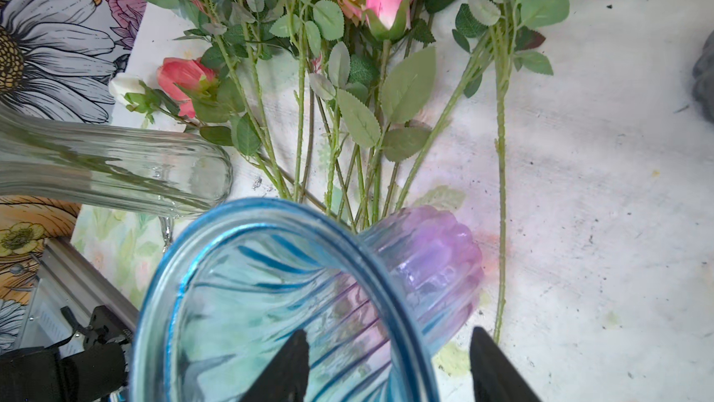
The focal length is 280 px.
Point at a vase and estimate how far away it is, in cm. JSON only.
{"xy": [146, 171], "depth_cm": 29.8}
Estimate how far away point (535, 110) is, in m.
0.263
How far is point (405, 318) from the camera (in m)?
0.072
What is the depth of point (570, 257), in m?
0.241
